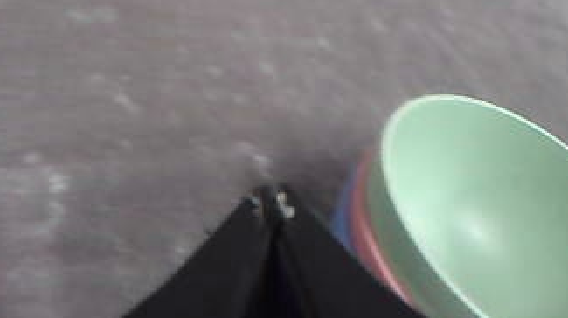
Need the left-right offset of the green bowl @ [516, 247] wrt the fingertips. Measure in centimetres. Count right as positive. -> 12.9
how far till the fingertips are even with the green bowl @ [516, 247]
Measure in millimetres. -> 242
